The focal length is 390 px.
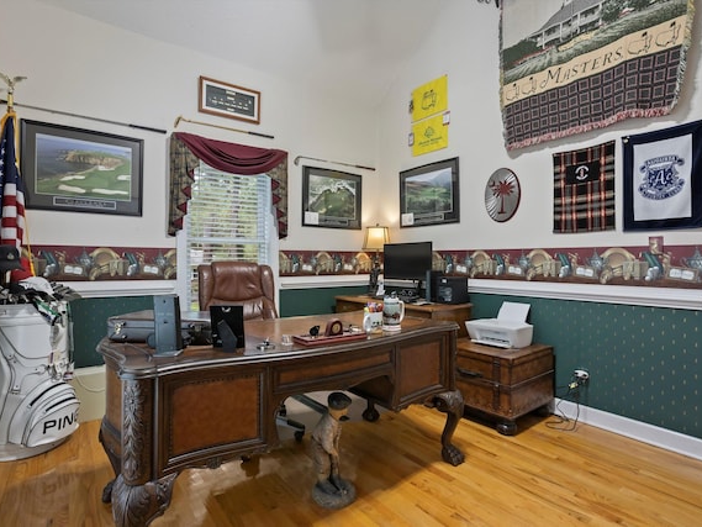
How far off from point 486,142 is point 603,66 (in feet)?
3.39

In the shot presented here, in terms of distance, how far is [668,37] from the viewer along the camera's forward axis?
2.50m

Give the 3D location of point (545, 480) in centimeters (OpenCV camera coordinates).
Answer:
(107, 119, 218)

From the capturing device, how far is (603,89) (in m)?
2.82

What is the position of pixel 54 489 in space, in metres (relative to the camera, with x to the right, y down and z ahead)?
(-1.55, 1.18, 2.01)

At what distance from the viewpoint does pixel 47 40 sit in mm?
2856

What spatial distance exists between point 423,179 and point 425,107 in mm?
761

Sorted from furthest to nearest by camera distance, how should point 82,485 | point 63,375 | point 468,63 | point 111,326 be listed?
point 468,63 > point 63,375 > point 82,485 > point 111,326

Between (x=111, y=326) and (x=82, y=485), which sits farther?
(x=82, y=485)

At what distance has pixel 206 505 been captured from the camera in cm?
189

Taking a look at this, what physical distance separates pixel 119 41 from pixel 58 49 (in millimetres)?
450

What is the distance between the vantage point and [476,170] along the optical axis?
147 inches

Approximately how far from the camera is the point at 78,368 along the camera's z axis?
2948 mm

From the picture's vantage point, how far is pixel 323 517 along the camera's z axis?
5.95 feet

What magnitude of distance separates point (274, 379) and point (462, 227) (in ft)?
9.22

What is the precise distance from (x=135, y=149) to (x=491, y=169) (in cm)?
312

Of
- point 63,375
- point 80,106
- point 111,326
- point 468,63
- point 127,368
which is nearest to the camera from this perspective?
point 127,368

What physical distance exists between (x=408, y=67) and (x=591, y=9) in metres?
1.92

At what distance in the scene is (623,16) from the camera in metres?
2.71

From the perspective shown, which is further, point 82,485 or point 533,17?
point 533,17

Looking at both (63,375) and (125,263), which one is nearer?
(63,375)

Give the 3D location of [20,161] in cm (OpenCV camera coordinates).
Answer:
(-239, -74, 276)

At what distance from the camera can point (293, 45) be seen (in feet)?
12.6
